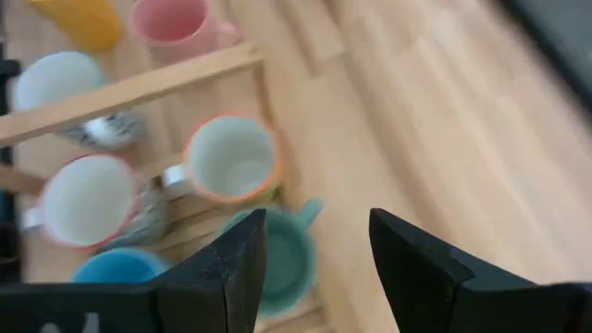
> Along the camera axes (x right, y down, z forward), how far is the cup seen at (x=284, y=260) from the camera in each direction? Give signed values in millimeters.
[-11, 100, 328]
